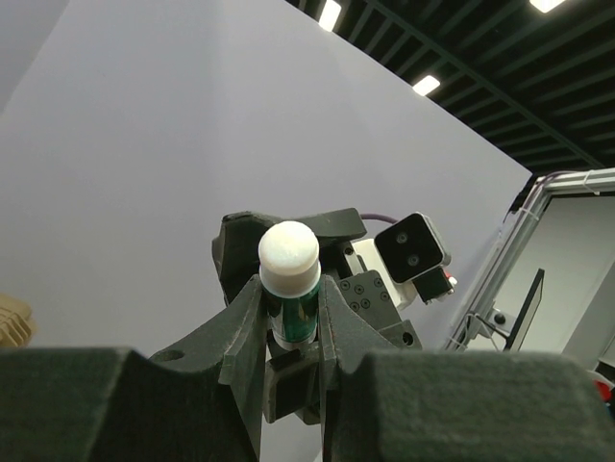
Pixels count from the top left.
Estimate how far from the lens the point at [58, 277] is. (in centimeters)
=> 75.2 cm
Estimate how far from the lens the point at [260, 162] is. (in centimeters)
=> 77.0 cm
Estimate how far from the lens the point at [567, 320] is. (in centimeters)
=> 288.1 cm
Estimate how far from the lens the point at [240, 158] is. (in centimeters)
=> 76.5 cm
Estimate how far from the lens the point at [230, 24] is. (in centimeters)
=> 73.8 cm
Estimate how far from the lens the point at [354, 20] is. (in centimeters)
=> 279.0 cm
